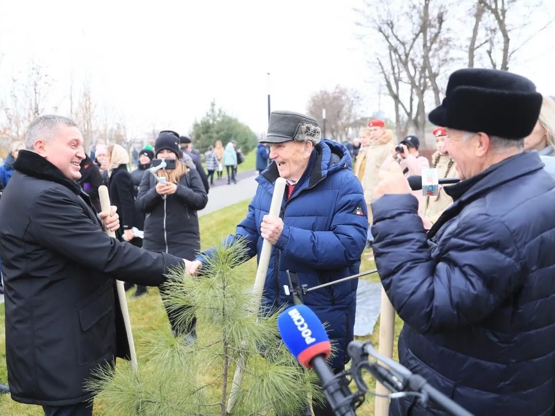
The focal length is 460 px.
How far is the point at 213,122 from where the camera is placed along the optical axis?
29871mm

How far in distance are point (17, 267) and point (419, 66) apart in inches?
916

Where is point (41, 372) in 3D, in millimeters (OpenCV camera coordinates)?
(-1156, 806, 2234)

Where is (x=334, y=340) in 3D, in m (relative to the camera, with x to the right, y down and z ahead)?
(0.31, 0.73, 2.52)

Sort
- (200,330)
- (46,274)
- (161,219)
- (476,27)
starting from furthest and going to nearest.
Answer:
(476,27) > (161,219) > (46,274) > (200,330)

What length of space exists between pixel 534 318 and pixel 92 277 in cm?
202

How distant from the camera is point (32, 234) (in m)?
2.19

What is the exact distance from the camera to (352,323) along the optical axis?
2.62 meters

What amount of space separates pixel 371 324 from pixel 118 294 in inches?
116

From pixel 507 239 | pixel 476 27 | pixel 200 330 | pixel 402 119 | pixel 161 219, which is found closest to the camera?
pixel 507 239

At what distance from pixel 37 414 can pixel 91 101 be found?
56.4 ft

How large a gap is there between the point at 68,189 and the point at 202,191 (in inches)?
99.1

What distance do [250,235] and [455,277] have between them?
1.53 meters

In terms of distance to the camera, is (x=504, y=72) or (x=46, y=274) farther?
(x=46, y=274)

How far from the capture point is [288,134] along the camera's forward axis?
2.50 meters

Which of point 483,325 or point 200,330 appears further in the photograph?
point 200,330

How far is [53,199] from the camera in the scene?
2.19 metres

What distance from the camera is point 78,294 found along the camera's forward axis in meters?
2.31

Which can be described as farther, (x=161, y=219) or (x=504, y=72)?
(x=161, y=219)

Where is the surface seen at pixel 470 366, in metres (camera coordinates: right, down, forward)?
(0.61, 0.51, 1.46)

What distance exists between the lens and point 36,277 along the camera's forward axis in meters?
2.25

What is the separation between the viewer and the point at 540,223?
135cm

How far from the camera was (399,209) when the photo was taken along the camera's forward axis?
1496 mm
